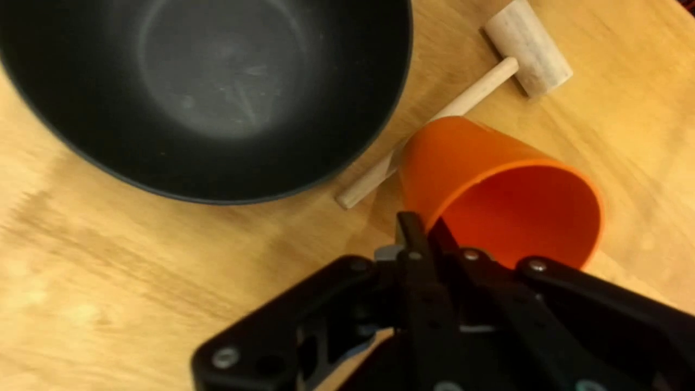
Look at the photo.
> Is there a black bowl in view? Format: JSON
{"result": true}
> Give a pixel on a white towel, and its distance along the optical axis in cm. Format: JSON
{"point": null, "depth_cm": null}
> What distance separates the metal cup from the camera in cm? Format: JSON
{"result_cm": null}
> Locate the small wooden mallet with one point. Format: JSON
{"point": [529, 48]}
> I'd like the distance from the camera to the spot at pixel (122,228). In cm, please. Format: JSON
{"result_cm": 21.6}
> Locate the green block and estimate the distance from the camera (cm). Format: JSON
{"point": null, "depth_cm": null}
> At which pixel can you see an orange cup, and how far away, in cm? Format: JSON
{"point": [462, 147], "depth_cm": 18.5}
